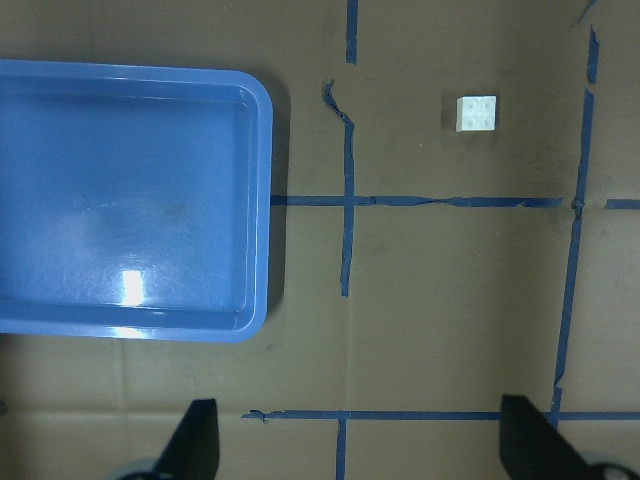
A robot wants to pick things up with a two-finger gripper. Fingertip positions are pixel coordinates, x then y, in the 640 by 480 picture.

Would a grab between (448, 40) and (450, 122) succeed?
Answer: No

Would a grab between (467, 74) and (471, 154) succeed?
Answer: Yes

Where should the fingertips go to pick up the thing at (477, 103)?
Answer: [[445, 114], [499, 114]]

